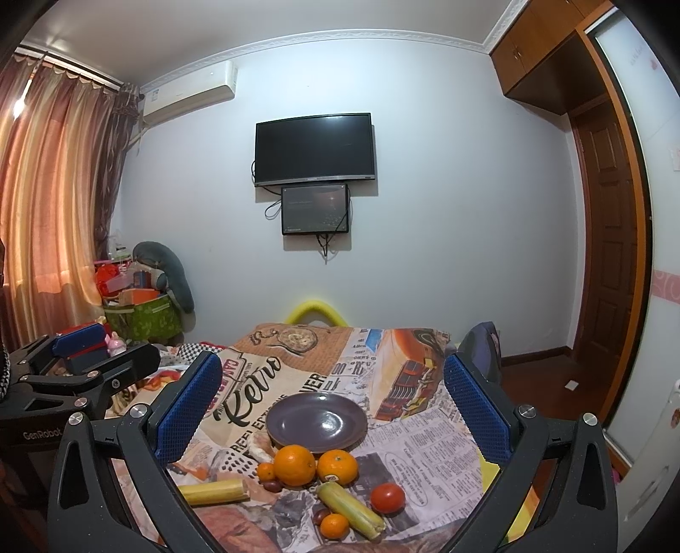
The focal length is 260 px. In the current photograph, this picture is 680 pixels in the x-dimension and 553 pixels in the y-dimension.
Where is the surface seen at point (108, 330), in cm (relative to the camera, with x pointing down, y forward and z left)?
(21.6, 83.3, 98.7)

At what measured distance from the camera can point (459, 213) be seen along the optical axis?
145.7 cm

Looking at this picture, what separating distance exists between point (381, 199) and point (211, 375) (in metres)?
1.524

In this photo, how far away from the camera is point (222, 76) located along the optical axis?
4.209 ft

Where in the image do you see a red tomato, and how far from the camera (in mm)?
(387,498), 251 mm

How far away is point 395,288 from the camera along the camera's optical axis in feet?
5.133

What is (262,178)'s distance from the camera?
1.458 m

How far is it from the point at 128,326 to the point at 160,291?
34.0cm

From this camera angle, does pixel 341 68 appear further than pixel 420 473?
Yes

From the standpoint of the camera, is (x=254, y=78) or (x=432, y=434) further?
(x=254, y=78)

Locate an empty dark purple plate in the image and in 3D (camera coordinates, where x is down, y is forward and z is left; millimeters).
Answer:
(317, 421), at (275, 466, 29)

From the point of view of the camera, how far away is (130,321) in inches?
49.64

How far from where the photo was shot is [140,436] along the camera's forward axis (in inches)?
2.10

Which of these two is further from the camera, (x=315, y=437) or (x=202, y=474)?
(x=315, y=437)

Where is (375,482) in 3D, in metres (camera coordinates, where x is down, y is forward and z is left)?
(0.306, 0.312, -0.067)

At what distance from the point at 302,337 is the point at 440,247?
3.531 ft

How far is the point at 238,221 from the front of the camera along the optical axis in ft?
5.181

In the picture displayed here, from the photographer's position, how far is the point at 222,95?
1.407 m

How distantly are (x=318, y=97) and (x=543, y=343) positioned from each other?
2444 millimetres
